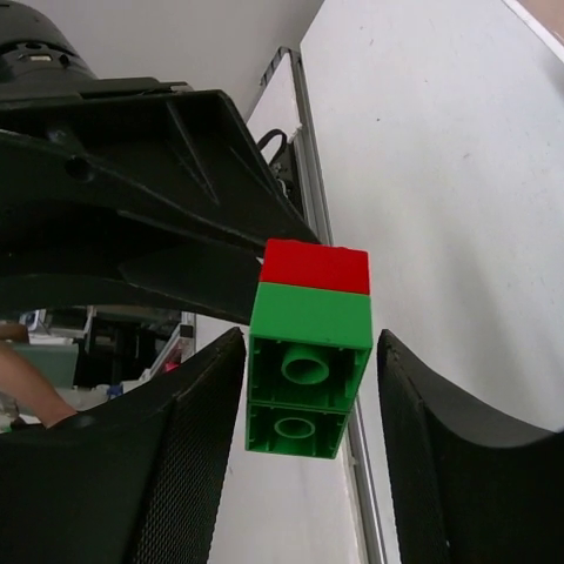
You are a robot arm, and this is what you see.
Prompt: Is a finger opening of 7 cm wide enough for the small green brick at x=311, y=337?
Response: yes

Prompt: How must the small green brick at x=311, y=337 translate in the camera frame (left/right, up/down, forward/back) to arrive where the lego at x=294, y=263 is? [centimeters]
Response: 0.6 left, 2.0 up, 1.7 forward

